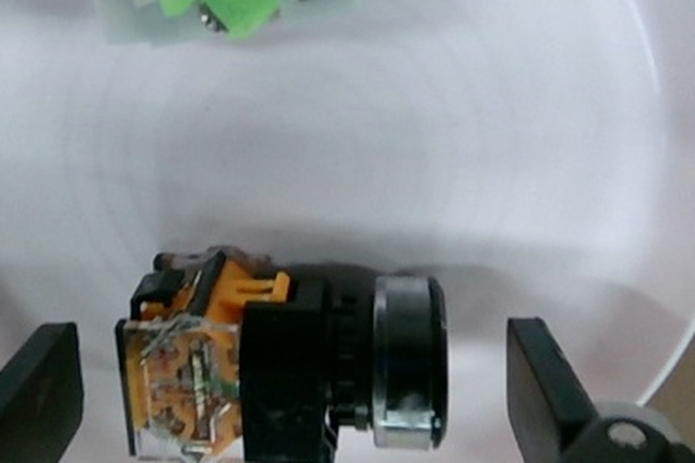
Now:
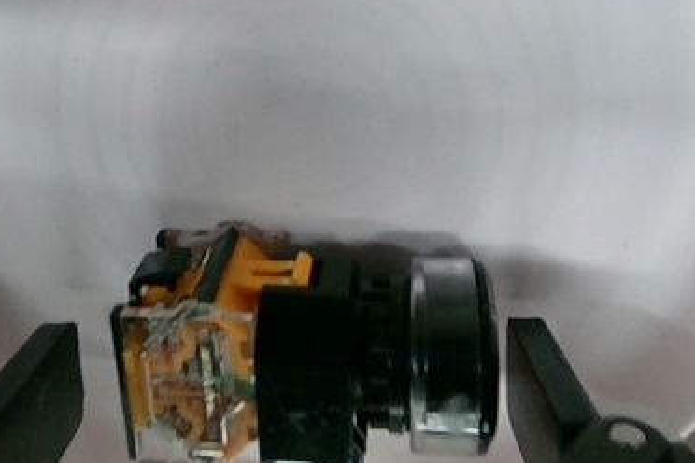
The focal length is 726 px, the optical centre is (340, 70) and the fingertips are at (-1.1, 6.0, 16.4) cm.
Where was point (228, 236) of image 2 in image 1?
[217, 259]
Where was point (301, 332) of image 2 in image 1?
[279, 342]
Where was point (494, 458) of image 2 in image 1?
[447, 450]
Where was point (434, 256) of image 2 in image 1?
[396, 276]
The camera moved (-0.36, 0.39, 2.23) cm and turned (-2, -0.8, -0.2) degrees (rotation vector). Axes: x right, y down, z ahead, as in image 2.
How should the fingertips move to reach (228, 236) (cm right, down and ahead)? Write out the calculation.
In image 1: (217, 259)
Lens distortion: small
Without the rotation = (217, 259) rotated by (2, 0.8, 0.2) degrees = (228, 231)
Disparity in y = 231 - 236 = -5 px, too small to triangulate
Estimated depth ≈ 14.4 cm
Right of the camera = (x - centre x) * depth / focal length = (228 - 340) * 14.4 / 726 = -2.2 cm
Down from the camera = (y - centre y) * depth / focal length = (236 - 70) * 14.4 / 726 = 3.3 cm
From the fingertips = (right, down, depth) - fingertips = (-2.2, 3.3, 14.4) - (-1.1, 6.0, 16.4) = (-1.1, -2.7, -2.0) cm
Between the fingers? no
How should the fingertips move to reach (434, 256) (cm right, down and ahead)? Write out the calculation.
In image 1: (396, 276)
Lens distortion: small
Without the rotation = (396, 276) rotated by (2, 0.8, 0.2) degrees = (405, 249)
Disparity in x = 405 - 434 = -29 px
Pixels from centre = 405 - 340 = 65 px
Depth = (focal length * move right - pixels from centre * move ahead) / disparity = (726 * (-0.36) - 65 * 2.23) / (-29) = (-261.36 - 144.95) / (-29) = -406.31 / (-29) = 14.0 cm
Right of the camera = (x - centre x) * depth / focal length = (434 - 340) * 14.0 / 726 = 1.8 cm
Down from the camera = (y - centre y) * depth / focal length = (256 - 70) * 14.0 / 726 = 3.6 cm
From the fingertips = (right, down, depth) - fingertips = (1.8, 3.6, 14.0) - (-1.1, 6.0, 16.4) = (2.9, -2.4, -2.4) cm
Between the fingers? no
